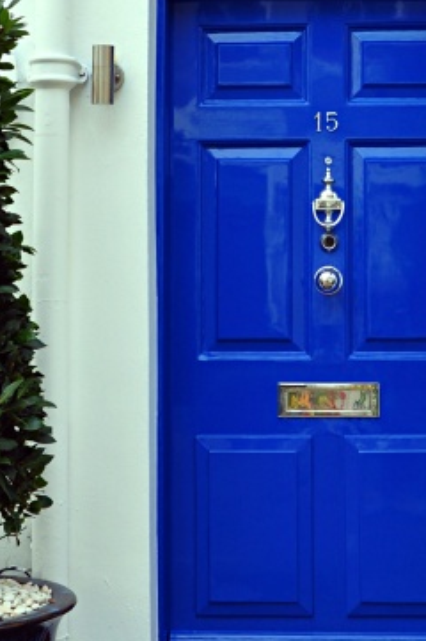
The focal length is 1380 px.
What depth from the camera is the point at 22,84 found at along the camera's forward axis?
4778 millimetres

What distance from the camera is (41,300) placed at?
476cm

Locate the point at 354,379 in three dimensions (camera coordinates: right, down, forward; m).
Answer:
(0.50, 0.21, 4.97)

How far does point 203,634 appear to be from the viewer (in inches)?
200

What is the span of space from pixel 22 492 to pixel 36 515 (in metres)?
0.22

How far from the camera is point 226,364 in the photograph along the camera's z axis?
5.02m

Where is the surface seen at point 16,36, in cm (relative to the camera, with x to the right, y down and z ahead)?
(-62, -90, 436)

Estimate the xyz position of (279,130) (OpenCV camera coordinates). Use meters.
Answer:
(0.24, -0.69, 4.97)

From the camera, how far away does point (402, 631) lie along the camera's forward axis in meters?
5.00

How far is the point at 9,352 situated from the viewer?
14.2 ft

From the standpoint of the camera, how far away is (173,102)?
16.5 feet

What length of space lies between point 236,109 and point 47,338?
1063mm

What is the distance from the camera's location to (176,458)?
507 cm

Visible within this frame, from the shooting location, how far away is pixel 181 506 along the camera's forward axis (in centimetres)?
507
